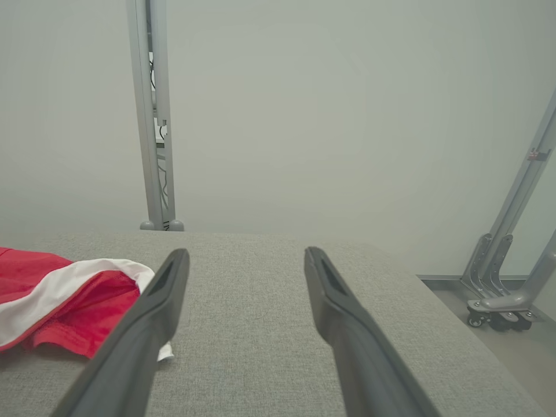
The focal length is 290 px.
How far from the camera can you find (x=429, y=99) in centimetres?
72.1

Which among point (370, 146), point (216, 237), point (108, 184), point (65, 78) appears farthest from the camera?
point (370, 146)

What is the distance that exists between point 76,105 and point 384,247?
0.903 m

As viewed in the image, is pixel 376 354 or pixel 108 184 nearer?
pixel 376 354

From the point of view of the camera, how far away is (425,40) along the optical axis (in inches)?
26.17

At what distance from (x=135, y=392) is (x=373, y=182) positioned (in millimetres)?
801

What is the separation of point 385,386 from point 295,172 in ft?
2.321

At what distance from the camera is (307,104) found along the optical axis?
687 mm

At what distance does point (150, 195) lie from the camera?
713mm

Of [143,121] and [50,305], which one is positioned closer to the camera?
[50,305]

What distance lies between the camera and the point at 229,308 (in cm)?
29.9

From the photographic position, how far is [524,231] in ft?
2.830

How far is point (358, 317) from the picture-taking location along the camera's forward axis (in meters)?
0.078

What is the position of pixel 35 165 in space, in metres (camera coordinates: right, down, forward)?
(-0.587, -0.105, 0.620)

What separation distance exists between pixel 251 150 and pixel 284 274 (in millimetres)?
413

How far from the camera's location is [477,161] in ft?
2.660

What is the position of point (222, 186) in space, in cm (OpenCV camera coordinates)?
(-14.7, -5.7, 74.4)

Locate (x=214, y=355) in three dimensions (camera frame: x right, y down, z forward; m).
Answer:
(-0.055, 0.127, 0.241)

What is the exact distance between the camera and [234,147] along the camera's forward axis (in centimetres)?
70.5

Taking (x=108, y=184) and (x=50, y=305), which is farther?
(x=108, y=184)

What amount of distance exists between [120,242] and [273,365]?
279 mm

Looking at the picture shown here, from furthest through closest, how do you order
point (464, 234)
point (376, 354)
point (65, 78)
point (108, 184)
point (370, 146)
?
point (464, 234)
point (370, 146)
point (108, 184)
point (65, 78)
point (376, 354)

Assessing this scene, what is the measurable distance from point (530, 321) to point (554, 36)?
0.731m
